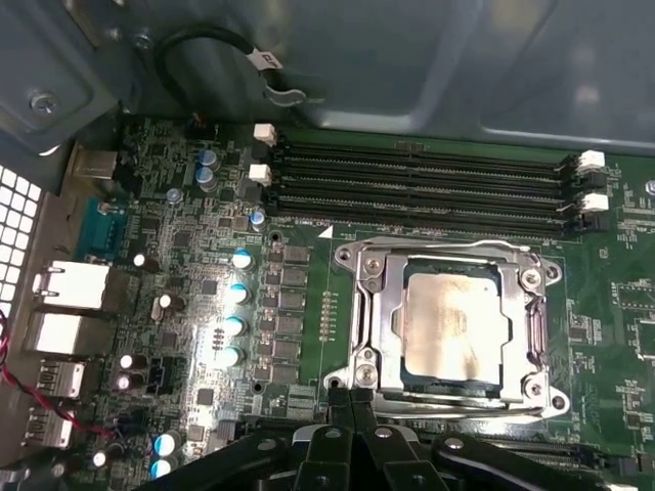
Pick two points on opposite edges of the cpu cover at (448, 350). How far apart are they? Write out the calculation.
True size ≈ 7.5 cm
Edge pixels: (446, 418), (452, 242)
Apparent size = sqrt((452 - 446)^2 + (418 - 242)^2) = 176 px
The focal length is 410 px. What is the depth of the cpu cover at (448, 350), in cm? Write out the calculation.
Distance from the camera = focal length * true size / apparent size = 410 * 7.5 / 176 = 17.5 cm
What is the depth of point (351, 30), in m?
0.14
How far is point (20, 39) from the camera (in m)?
0.11
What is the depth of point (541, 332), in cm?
17.0
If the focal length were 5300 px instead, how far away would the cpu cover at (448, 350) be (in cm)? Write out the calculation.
Distance from the camera = focal length * true size / apparent size = 5300 * 7.5 / 176 = 225.9 cm
